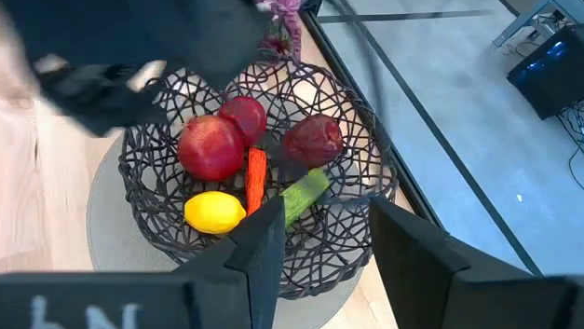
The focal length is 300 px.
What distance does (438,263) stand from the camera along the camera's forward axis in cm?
6.1

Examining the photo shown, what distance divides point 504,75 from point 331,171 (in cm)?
295.1

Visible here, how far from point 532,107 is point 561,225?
3.568 feet

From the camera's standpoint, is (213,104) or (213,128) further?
(213,104)

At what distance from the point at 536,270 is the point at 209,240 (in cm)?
207.3

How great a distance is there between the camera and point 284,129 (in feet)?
1.615

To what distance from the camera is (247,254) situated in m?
0.067

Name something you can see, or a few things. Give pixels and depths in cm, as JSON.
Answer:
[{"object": "green cucumber", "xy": [303, 194], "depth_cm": 39.3}, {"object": "lemon", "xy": [214, 211], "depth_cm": 35.0}, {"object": "darker red fruit", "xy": [312, 137], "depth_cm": 40.0}, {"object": "carrot", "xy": [256, 178], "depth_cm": 39.4}]

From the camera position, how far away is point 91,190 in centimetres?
37.2

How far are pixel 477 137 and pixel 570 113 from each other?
1.171 meters

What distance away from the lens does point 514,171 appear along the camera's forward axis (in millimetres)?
2064

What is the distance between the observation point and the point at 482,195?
6.111ft

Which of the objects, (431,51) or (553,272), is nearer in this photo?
(553,272)

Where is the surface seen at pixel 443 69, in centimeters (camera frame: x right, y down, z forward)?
(122.9, -76.9, 239.8)

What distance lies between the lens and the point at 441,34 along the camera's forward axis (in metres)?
2.650

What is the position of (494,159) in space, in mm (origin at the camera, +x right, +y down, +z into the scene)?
(1399, -32, 2050)

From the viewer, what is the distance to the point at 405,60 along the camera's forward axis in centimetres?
230.8

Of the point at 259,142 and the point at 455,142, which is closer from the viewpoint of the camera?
the point at 259,142
